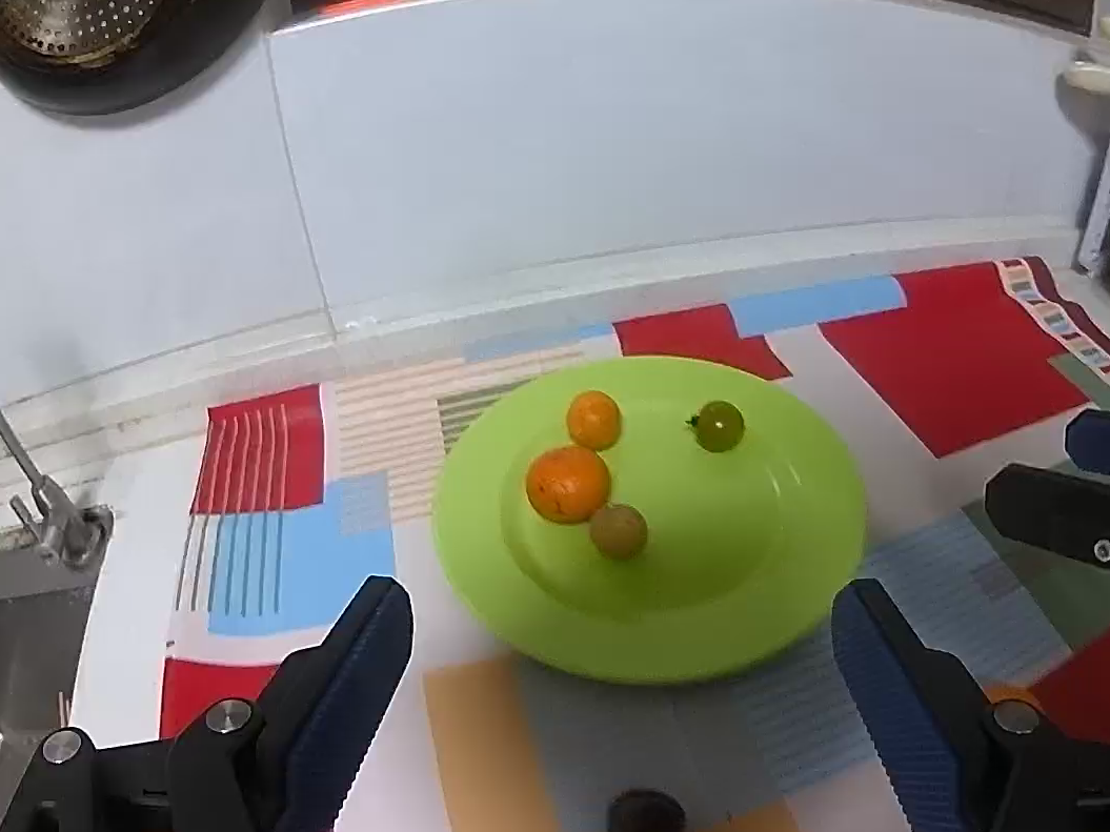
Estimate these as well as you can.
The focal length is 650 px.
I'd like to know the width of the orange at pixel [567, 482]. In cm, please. 4.1 cm
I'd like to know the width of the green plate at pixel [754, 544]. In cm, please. 21.4 cm
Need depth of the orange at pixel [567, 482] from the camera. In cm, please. 30.7 cm
